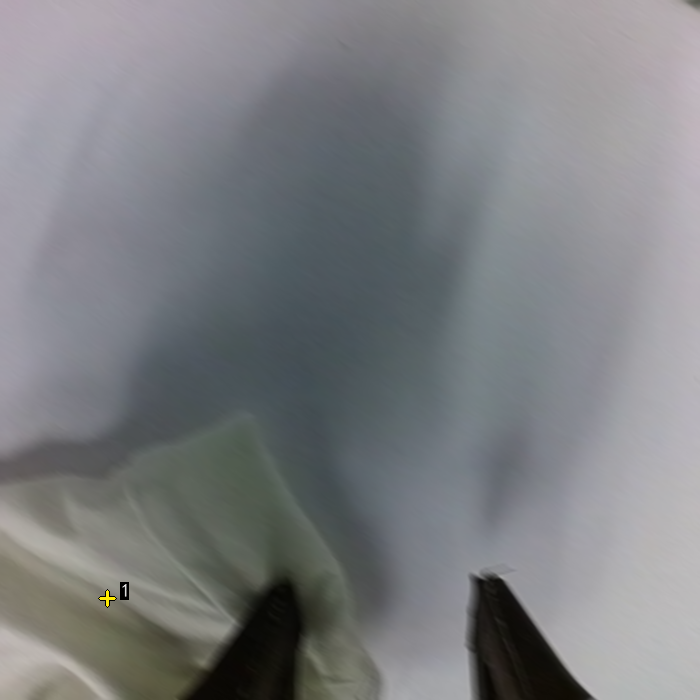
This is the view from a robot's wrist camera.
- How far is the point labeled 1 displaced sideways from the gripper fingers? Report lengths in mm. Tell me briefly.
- Maybe 58 millimeters to the left.
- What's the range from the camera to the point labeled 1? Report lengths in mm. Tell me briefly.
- 84 millimeters or so.
